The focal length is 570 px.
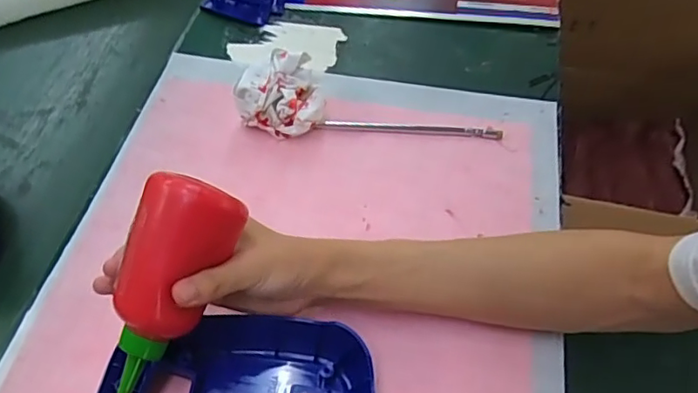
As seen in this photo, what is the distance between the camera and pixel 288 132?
0.538 meters

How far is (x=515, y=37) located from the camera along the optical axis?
2.185ft

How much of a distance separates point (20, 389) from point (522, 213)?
0.423 metres

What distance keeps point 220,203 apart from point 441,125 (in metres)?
0.295

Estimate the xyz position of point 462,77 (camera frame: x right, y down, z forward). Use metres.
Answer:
(0.111, -0.121, 0.612)

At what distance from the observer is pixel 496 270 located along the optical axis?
0.412 meters

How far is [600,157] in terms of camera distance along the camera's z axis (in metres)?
1.383

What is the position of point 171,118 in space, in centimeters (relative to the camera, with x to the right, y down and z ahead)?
(-18.1, -7.8, 55.7)

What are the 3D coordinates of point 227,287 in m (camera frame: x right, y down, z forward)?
(-0.077, 0.056, 0.342)

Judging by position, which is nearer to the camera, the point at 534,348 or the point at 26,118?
the point at 534,348

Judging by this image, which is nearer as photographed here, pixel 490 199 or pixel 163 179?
pixel 163 179

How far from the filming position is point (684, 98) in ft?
4.457

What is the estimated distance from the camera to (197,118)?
0.560m

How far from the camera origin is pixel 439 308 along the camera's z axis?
41.3cm

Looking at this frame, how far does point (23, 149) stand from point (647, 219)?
99.2cm

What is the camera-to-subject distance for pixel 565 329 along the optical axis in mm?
427

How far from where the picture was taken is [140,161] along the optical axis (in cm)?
50.5

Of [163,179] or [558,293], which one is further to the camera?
[558,293]

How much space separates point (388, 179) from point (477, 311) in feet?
0.516

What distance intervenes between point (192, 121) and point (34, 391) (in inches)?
11.45

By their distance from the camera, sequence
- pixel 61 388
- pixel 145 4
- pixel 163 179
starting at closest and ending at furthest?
1. pixel 163 179
2. pixel 61 388
3. pixel 145 4

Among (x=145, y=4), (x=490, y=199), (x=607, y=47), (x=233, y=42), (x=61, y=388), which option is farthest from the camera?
(x=607, y=47)

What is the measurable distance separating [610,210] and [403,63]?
2.008 feet
